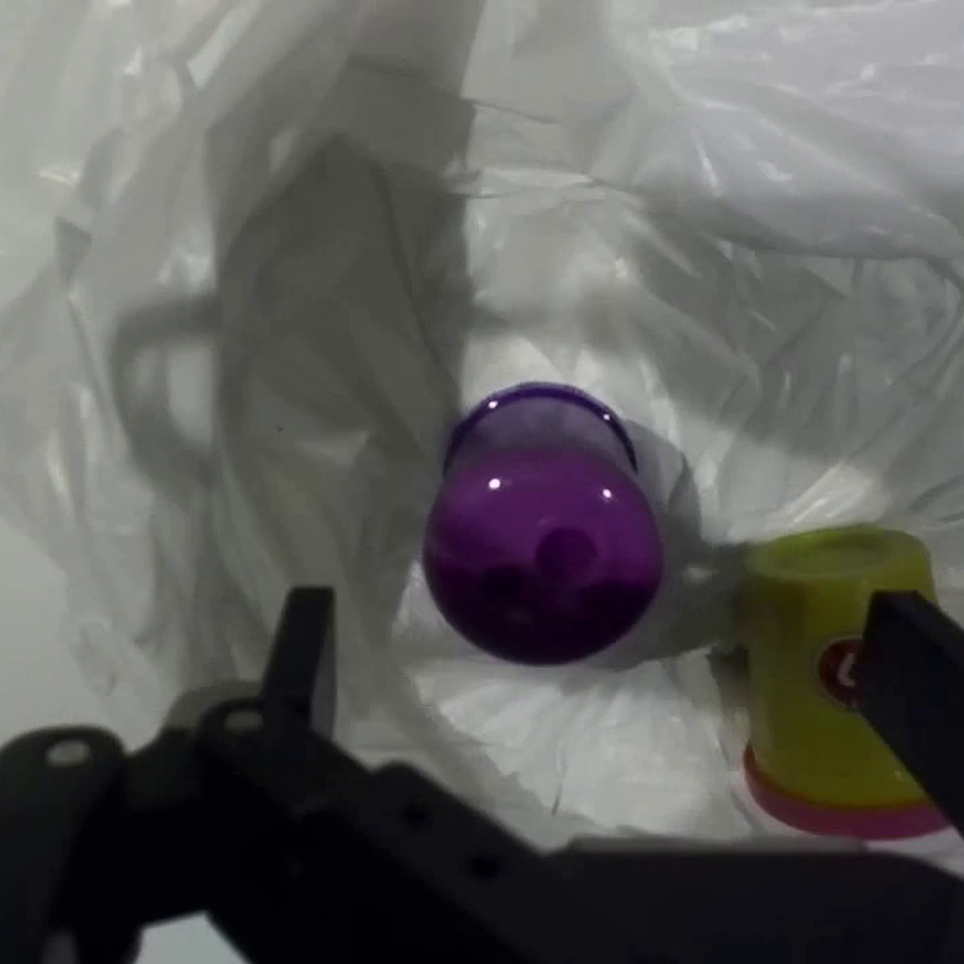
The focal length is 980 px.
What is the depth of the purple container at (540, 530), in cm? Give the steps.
Actual size ≈ 4.3 cm
Edge pixels: (423, 551), (646, 500)
Size in pixels = sqrt((646 - 423)^2 + (551 - 500)^2) = 229 px
Distance = focal length * actual size / size in pixels = 980 * 4.3 / 229 = 18.4 cm
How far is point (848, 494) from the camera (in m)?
0.227
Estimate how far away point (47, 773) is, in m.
0.102
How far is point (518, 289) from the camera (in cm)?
22.0
